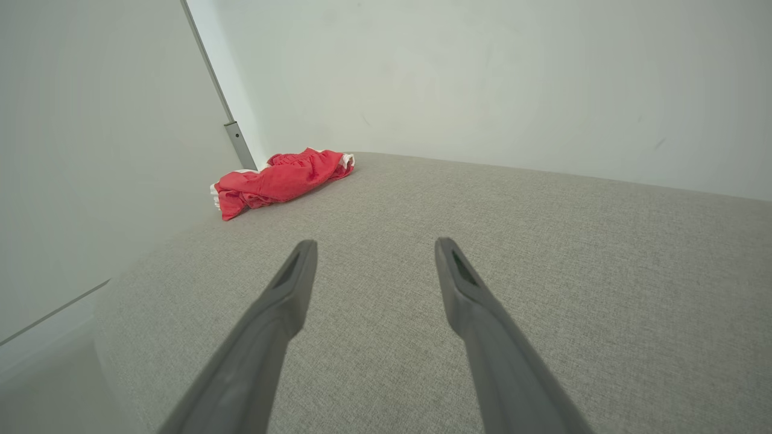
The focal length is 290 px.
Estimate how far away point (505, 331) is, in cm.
7.2
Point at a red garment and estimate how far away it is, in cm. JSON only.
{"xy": [298, 172], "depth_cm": 41.7}
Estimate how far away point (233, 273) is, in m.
0.320
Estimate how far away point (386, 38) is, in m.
0.608
